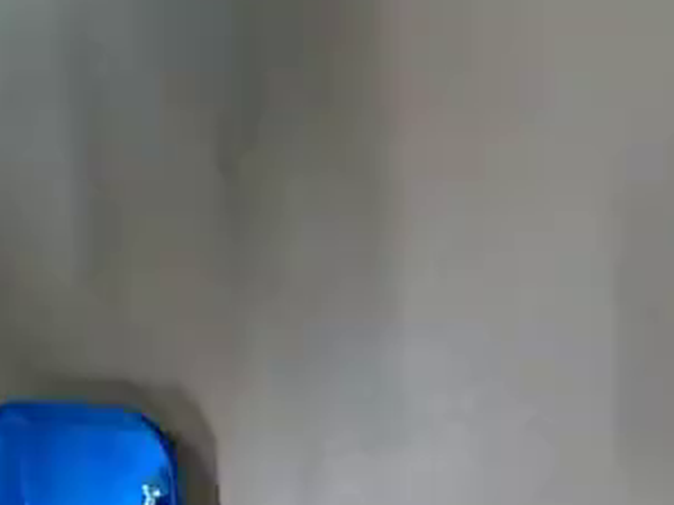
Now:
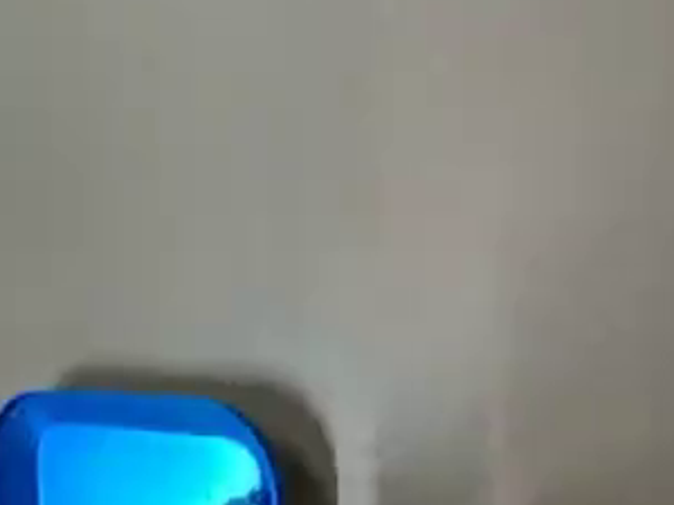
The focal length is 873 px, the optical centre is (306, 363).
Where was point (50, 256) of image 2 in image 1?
[19, 302]
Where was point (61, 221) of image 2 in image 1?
[26, 277]
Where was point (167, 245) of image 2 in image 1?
[98, 299]
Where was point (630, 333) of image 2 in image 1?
[386, 372]
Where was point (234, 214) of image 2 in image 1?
[141, 280]
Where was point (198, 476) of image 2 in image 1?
[127, 461]
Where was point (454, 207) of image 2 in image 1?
[279, 284]
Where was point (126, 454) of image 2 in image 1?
[78, 444]
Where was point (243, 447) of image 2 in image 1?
[154, 441]
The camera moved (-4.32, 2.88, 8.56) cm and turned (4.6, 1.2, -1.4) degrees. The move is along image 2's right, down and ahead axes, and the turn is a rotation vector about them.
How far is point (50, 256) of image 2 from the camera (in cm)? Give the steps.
Same point in image 1: (19, 302)
Lens distortion: small
Without the rotation = (19, 302) rotated by (-4.6, -1.2, 1.4) degrees = (0, 365)
Parallax in y = 365 - 256 = 109 px
Pixels from centre = 365 - 363 = 2 px
Depth = (focal length * move down - pixels from centre * move ahead) / parallax = (873 * 2.88 - 2 * 8.56) / 109 = (2514.24 - 17.12) / 109 = 2497.12 / 109 = 22.9 cm
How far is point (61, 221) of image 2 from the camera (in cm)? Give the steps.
Same point in image 1: (26, 277)
Lens distortion: small
Without the rotation = (26, 277) rotated by (-4.6, -1.2, 1.4) degrees = (8, 340)
Parallax in y = 340 - 221 = 119 px
Pixels from centre = 340 - 363 = -23 px
Depth = (focal length * move down - pixels from centre * move ahead) / parallax = (873 * 2.88 - (-23) * 8.56) / 119 = (2514.24 - (-196.88)) / 119 = 2711.12 / 119 = 22.8 cm
